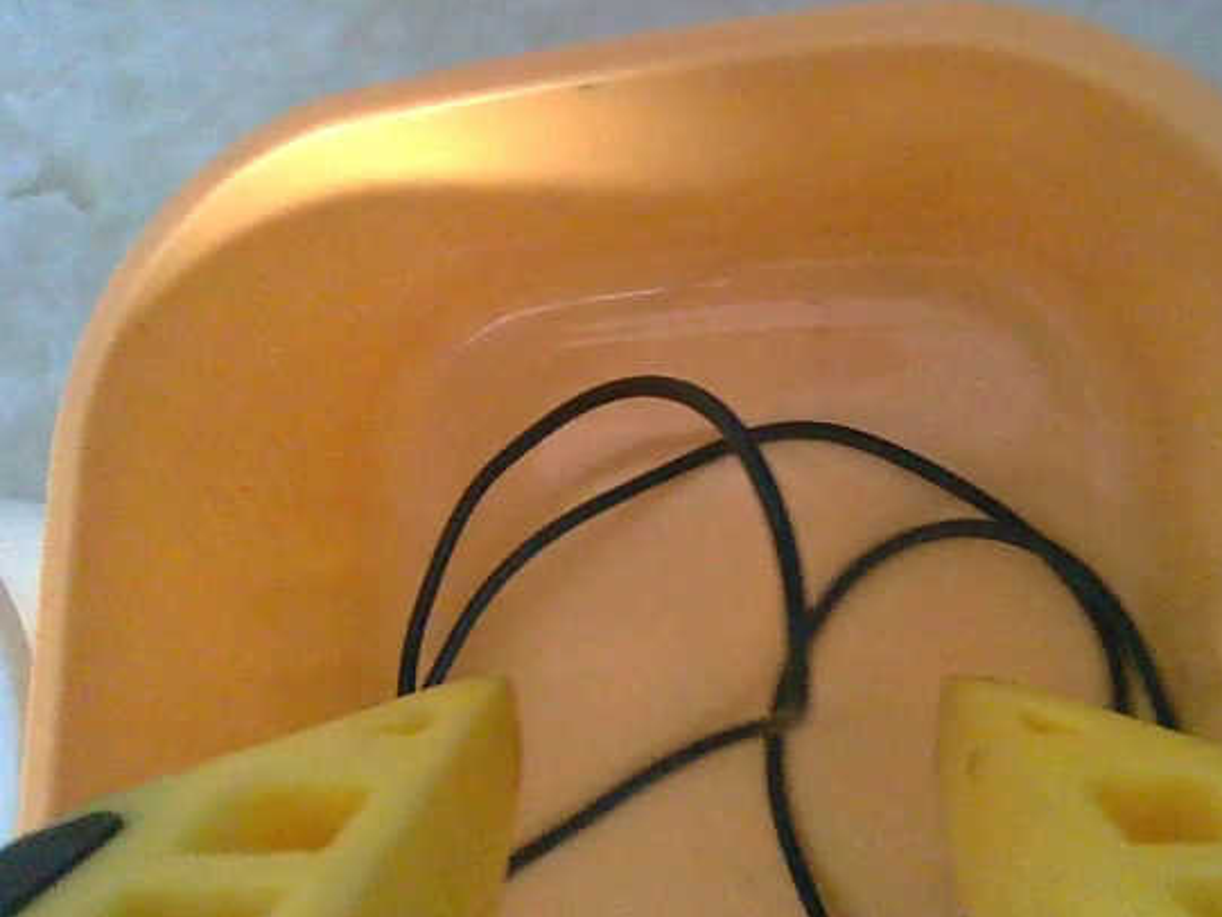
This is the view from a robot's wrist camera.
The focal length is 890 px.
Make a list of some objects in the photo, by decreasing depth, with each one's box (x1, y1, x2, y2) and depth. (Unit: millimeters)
- white object: [0, 499, 43, 838]; 197 mm
- black cable: [508, 716, 786, 876]; 156 mm

